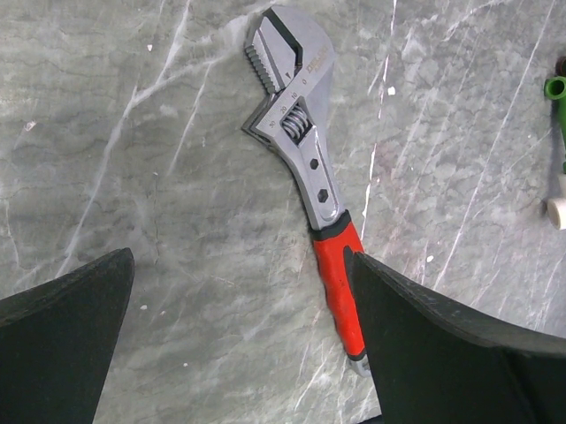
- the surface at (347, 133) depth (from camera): 10 inches
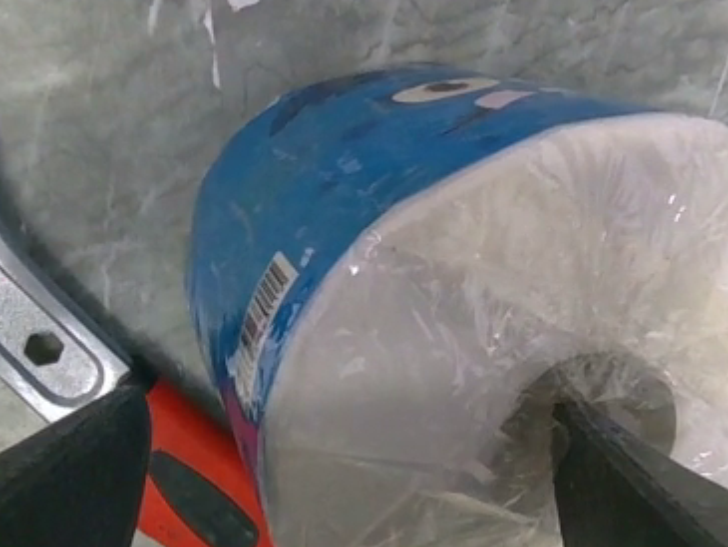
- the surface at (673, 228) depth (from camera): 5 inches
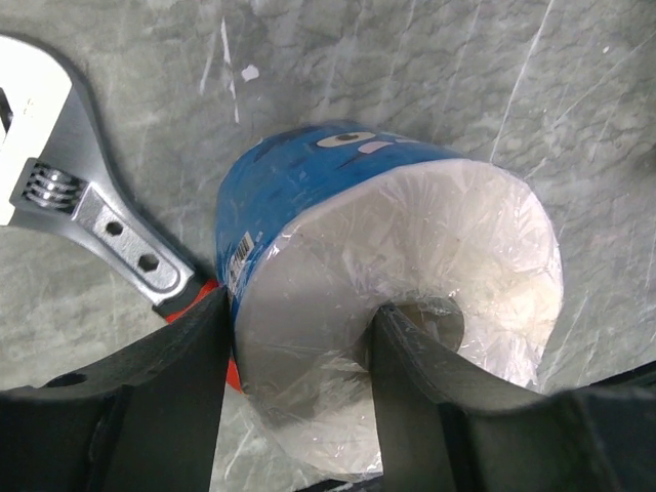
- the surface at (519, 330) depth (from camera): 6 inches
